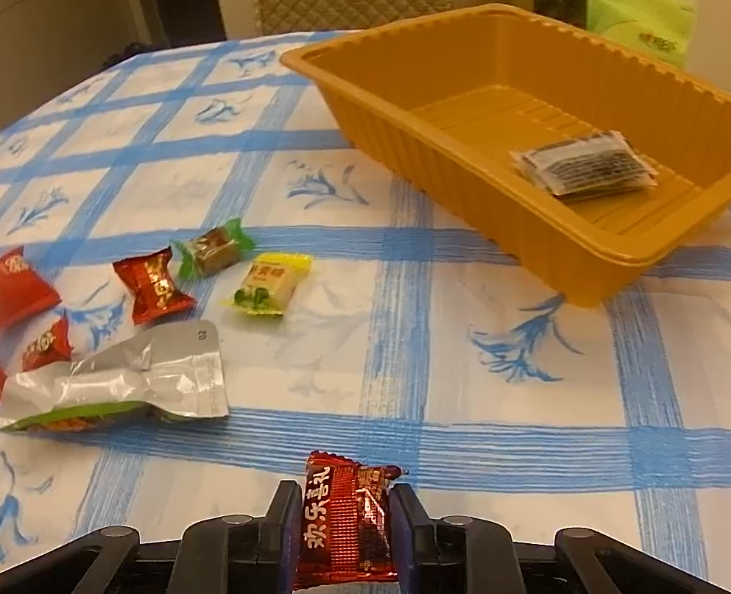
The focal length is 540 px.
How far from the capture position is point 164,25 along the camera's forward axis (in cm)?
291.6

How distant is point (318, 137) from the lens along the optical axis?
383 mm

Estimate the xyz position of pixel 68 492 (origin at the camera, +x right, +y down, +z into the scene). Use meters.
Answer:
(-0.127, 0.080, 0.199)

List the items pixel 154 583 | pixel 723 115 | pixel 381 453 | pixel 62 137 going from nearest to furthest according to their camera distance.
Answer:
pixel 154 583, pixel 381 453, pixel 723 115, pixel 62 137

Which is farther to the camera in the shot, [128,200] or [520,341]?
[128,200]

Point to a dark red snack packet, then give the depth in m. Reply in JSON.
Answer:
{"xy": [344, 529], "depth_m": 0.126}

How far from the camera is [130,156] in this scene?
400 mm

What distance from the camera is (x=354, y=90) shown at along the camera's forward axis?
29.0 centimetres

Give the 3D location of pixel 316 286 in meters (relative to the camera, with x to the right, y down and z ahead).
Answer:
(-0.024, -0.005, 0.272)

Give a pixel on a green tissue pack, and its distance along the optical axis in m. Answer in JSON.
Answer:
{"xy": [637, 18], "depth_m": 0.411}

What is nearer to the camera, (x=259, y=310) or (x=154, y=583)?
(x=154, y=583)

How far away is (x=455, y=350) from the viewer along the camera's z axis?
237 mm

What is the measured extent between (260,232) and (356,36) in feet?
0.54

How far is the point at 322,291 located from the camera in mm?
269

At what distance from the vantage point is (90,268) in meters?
0.30

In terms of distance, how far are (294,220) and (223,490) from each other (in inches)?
6.53

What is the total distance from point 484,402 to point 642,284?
11.3 centimetres

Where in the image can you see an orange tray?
(604,268)

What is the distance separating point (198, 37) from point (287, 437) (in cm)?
334.7

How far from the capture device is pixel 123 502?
195mm
